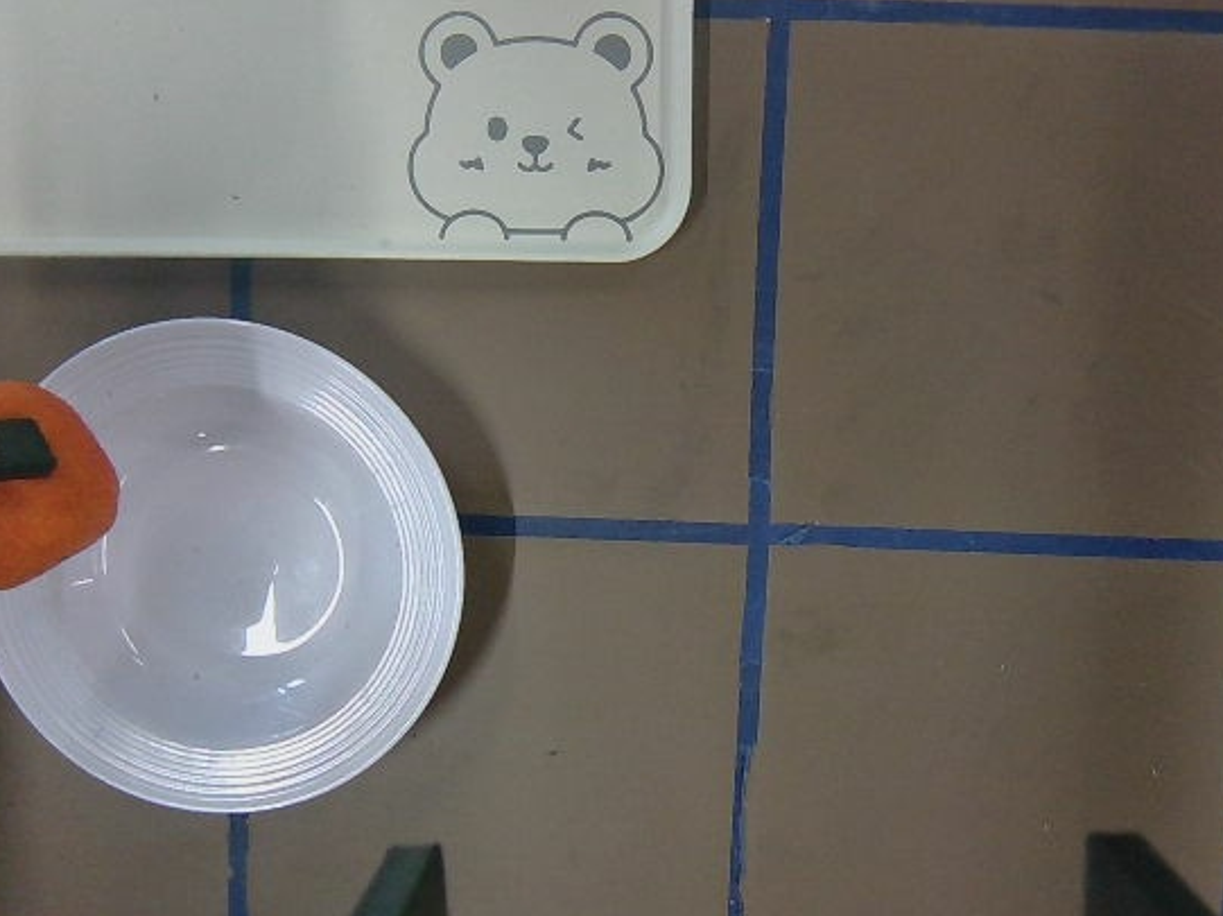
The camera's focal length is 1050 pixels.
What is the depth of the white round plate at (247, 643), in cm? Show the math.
Real span: about 22.2 cm
Opposite edges: (152, 801), (305, 342)
Apparent span = sqrt((305 - 152)^2 + (801 - 342)^2) = 484 px
Distance from the camera = focal length * real span / apparent span = 1050 * 22.2 / 484 = 48.2 cm
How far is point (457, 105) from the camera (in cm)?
47.5
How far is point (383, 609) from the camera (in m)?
0.484
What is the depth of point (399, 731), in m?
0.476
